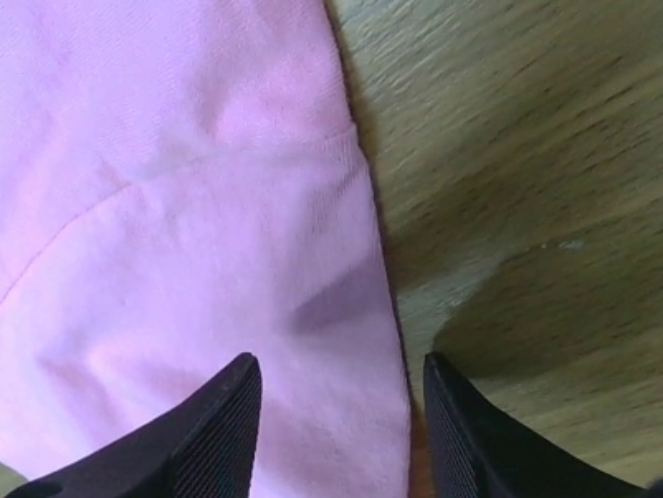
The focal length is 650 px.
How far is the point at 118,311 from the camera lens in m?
0.181

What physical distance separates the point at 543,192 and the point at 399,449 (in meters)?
0.081

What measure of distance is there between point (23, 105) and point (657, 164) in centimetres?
13.4

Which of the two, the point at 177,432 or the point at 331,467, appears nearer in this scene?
the point at 177,432

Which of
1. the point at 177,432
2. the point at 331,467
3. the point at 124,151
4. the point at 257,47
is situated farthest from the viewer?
the point at 331,467

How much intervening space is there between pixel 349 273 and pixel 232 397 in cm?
3.8

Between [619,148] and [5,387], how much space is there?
0.693 feet

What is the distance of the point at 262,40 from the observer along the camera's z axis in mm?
121

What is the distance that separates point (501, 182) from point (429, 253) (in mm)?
22

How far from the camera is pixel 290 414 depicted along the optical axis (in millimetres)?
172

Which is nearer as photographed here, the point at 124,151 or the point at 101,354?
the point at 124,151

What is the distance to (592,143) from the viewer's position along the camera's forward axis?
10.7 centimetres

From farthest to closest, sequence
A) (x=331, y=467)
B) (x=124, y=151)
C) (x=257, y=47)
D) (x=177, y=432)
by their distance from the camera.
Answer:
(x=331, y=467) > (x=124, y=151) > (x=257, y=47) > (x=177, y=432)

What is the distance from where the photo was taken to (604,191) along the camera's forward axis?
0.111 m

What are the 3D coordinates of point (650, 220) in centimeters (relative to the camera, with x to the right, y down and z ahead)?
(5.6, -0.5, 11.0)

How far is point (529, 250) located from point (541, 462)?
1.99 inches

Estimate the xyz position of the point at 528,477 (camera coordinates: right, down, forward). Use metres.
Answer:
(0.024, 0.028, 0.076)

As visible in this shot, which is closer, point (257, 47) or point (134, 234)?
point (257, 47)

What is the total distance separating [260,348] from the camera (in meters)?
0.165

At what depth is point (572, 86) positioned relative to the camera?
0.104 metres

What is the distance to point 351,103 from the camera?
12.1 centimetres

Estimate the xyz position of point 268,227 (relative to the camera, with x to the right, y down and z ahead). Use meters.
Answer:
(-0.014, -0.005, 0.144)

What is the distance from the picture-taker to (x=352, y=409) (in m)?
0.164
